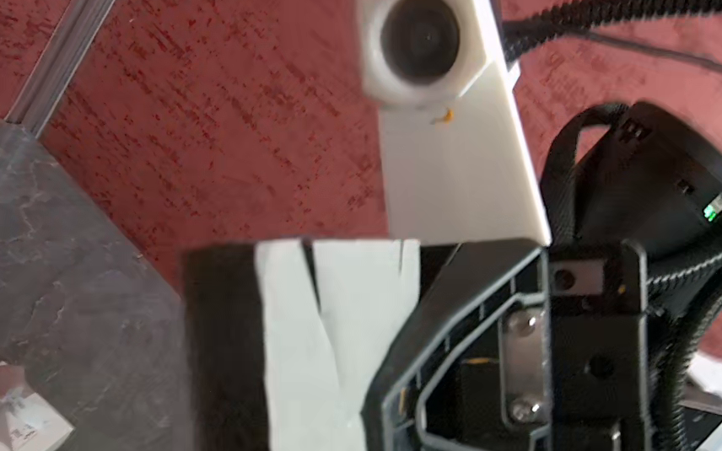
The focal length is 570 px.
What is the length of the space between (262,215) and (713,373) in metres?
0.556

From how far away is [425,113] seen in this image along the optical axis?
0.172 metres

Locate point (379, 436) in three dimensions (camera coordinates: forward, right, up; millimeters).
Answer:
(94, 3, -34)

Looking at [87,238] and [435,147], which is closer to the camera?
[435,147]

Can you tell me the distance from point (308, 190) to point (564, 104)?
0.309 m

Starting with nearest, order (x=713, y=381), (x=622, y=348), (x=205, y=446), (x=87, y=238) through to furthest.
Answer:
(x=205, y=446)
(x=622, y=348)
(x=713, y=381)
(x=87, y=238)

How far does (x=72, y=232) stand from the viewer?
26.13 inches

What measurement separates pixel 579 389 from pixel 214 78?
2.239 feet

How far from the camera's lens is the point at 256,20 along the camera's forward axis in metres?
0.745

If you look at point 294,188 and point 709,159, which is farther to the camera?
point 294,188

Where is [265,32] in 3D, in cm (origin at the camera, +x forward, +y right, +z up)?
(74.3, -12.5, 22.2)

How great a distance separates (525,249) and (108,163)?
767 millimetres

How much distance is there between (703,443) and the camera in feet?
0.869

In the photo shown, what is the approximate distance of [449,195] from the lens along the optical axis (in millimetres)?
173

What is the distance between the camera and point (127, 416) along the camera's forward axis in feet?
1.652

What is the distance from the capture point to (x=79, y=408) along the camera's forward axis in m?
0.467

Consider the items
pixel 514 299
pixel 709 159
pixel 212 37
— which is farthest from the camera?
pixel 212 37

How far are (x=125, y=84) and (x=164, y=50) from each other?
74 mm

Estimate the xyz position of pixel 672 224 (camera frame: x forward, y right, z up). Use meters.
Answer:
(0.219, 0.110, -0.002)

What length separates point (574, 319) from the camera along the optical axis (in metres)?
0.169

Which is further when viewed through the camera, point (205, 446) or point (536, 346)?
point (536, 346)

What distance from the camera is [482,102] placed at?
0.167 meters

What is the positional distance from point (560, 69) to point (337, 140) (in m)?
0.259
